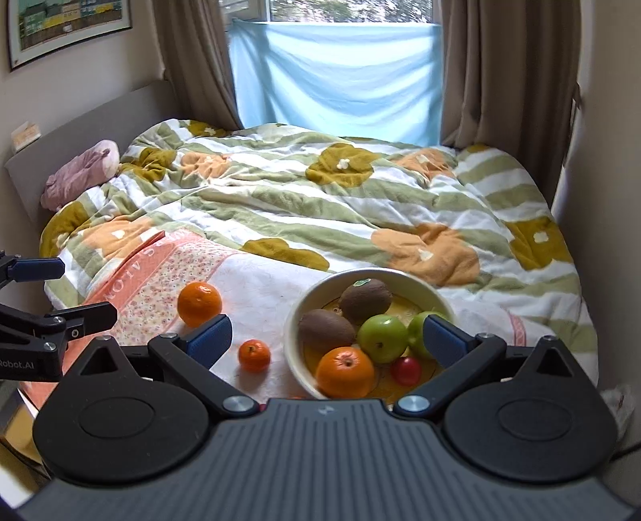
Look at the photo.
Operator: Any idea how wide the apple seen at (381,337) is?
Robot: Side to side, the width of the apple seen at (381,337) is about 1.9 inches.
Operator: What's the range from the camera to the apple seen at (381,337)?
Robot: The apple seen at (381,337) sits 11.6 inches from the camera.
Operator: Quick one: the patterned quilt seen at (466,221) or the bowl, which is farther out from the camera?
Robot: Of the bowl and the patterned quilt, the more remote from the camera is the patterned quilt.
Operator: Say the depth of the small red fruit seen at (406,368).
Robot: The z-distance from the camera to the small red fruit seen at (406,368) is 11.2 inches.
